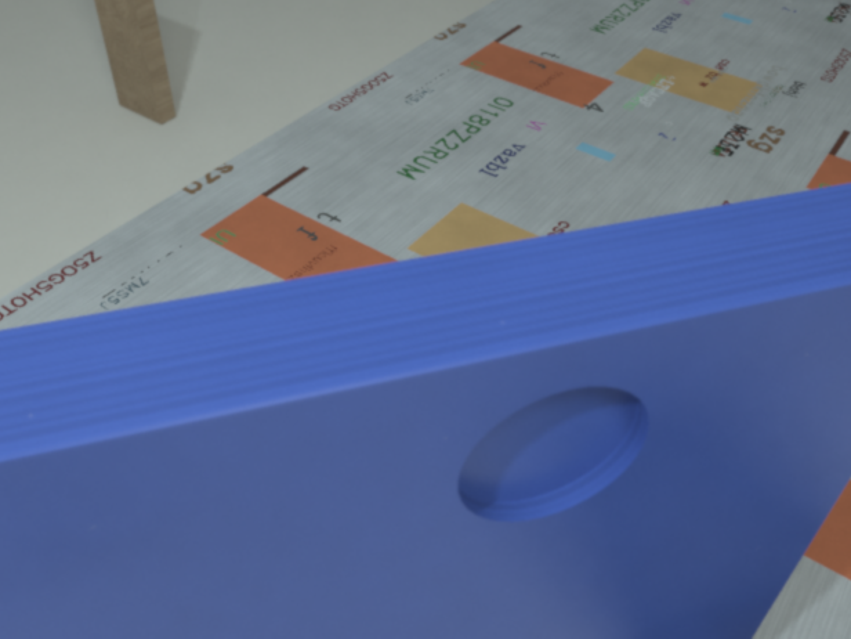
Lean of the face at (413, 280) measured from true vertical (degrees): 90
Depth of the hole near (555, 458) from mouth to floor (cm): 0.5
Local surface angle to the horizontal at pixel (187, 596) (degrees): 90
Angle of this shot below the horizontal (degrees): 44
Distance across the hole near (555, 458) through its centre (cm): 4.1
